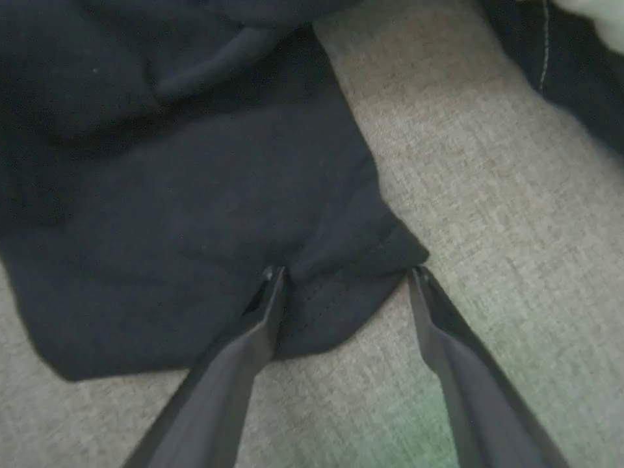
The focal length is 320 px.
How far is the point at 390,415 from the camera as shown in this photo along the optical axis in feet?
0.295

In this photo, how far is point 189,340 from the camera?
0.316ft

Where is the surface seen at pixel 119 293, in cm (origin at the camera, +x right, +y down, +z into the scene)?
(-5.5, 1.7, 9.9)

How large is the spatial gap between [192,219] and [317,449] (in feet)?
0.247

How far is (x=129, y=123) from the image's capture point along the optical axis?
0.345ft

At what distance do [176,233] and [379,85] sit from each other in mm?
81

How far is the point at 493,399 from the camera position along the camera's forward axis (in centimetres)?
5.7

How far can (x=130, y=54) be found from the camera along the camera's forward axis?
100mm

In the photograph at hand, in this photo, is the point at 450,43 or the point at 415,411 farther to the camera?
the point at 450,43

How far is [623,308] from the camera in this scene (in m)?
0.097

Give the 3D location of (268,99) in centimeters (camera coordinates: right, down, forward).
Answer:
(-1.4, -4.3, 10.5)

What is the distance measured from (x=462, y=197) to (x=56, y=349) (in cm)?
12.9

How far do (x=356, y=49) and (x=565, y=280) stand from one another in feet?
0.349

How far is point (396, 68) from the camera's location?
0.355 feet

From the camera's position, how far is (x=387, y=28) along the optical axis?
11.1 cm

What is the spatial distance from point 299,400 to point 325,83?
0.098 metres

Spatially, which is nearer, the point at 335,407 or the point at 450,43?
the point at 335,407

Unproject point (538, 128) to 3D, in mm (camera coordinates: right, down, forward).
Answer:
(83, -39, 108)

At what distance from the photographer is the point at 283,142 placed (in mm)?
103

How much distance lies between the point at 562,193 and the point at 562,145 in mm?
19
